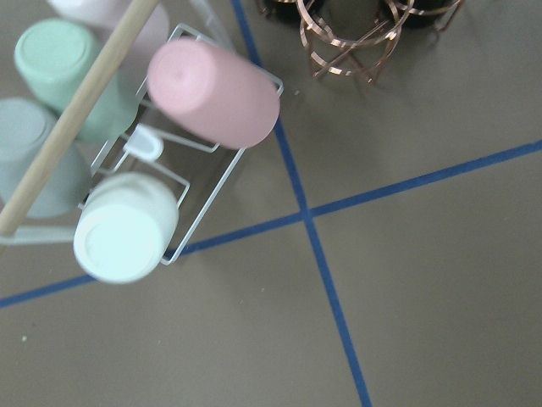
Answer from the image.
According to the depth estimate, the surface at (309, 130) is 41.2 centimetres from the camera.
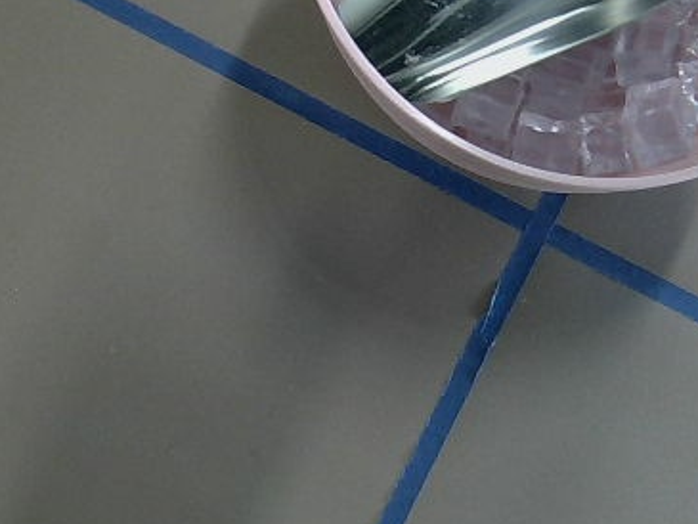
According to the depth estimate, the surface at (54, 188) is 36.5 centimetres from the camera.
